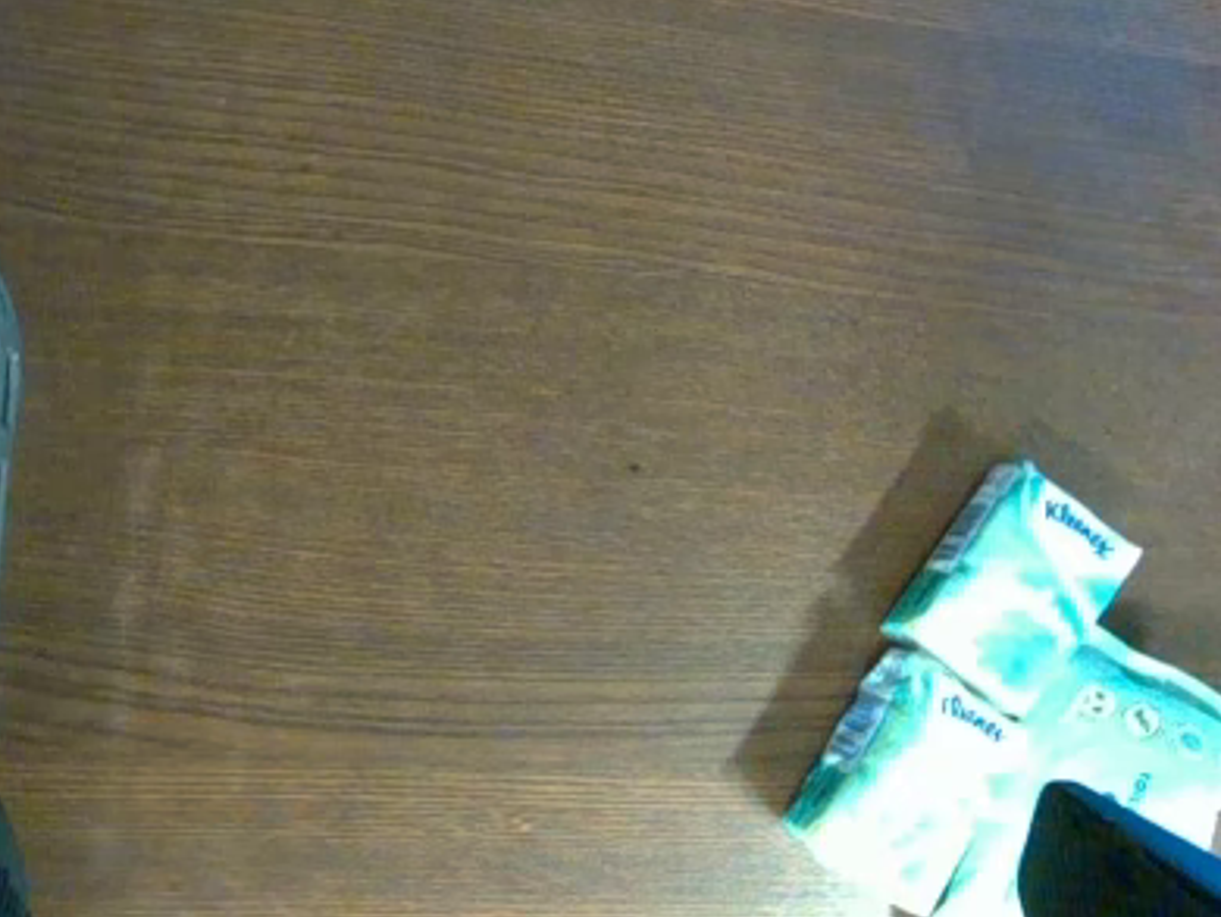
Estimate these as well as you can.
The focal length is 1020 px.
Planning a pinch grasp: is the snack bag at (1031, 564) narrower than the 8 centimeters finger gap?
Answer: Yep.
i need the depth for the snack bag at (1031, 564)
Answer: 344 millimeters.
